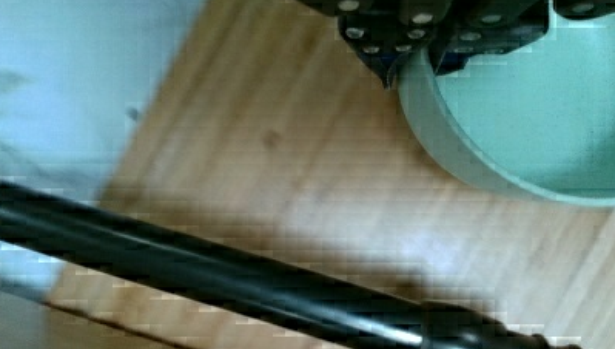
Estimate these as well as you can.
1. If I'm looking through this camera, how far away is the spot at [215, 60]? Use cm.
24.2 cm.
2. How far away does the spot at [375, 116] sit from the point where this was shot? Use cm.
23.6 cm.
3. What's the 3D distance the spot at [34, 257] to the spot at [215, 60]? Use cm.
14.4 cm.
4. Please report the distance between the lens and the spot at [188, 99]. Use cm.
24.3 cm.
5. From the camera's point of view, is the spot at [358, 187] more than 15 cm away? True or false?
True.
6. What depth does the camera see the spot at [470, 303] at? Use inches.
9.0 in.
